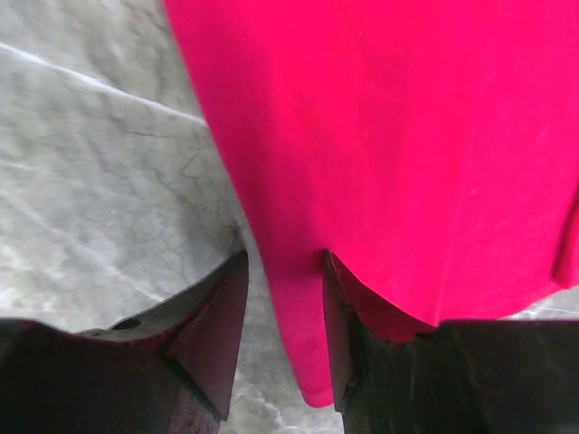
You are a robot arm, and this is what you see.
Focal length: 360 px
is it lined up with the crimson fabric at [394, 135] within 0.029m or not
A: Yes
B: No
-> B: No
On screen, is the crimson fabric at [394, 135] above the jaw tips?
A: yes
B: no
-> A: yes
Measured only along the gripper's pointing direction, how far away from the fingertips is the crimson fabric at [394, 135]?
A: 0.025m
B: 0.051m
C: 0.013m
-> A: 0.025m
